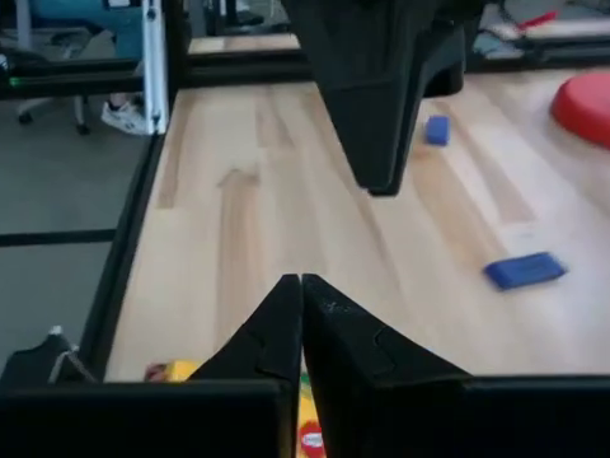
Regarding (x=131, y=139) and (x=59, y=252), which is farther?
(x=131, y=139)

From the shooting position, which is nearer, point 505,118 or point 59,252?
point 505,118

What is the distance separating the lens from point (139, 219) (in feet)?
1.062

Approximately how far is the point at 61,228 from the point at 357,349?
5.536 feet

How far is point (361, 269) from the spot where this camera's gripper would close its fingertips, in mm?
193

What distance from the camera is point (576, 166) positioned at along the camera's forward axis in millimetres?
402

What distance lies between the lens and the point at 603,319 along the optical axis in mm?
275

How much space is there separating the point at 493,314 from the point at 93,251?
1423 mm

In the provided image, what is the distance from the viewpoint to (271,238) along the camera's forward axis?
31.6cm

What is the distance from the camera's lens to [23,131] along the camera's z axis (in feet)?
6.565

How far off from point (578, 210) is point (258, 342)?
0.366 metres

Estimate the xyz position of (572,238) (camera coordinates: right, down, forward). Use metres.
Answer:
(0.200, 0.007, 0.329)

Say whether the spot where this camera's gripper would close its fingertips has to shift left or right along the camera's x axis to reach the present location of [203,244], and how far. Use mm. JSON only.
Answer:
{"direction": "left", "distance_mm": 77}

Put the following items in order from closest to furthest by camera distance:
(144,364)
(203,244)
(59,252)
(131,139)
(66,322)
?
(144,364), (203,244), (66,322), (59,252), (131,139)

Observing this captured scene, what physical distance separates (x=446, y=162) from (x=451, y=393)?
0.387 m

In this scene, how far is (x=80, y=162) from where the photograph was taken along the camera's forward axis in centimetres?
181.0

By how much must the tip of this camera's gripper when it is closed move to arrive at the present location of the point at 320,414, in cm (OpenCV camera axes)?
(0.3, 2.1, -1.9)

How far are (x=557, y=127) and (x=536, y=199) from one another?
5.45 inches

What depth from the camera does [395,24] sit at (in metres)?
0.139

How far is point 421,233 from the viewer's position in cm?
32.8

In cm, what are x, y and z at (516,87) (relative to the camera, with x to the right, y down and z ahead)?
(25.5, -17.1, 52.4)

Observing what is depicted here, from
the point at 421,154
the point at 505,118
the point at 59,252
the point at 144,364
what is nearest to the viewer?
the point at 144,364

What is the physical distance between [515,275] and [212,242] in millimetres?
212

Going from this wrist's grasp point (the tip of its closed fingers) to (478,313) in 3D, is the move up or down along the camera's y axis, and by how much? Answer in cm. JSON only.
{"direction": "down", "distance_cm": 3.5}

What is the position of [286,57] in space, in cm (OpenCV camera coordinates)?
(-2.5, -22.4, 54.5)

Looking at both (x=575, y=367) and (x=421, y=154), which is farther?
(x=421, y=154)

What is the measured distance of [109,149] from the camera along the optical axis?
188.8 centimetres
